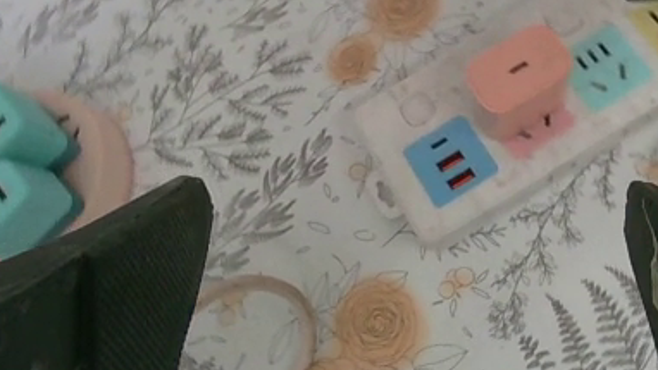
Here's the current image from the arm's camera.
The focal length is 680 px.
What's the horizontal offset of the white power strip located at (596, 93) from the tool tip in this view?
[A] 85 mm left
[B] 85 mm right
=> B
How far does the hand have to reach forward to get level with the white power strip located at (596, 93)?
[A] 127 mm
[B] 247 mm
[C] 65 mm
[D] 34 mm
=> A
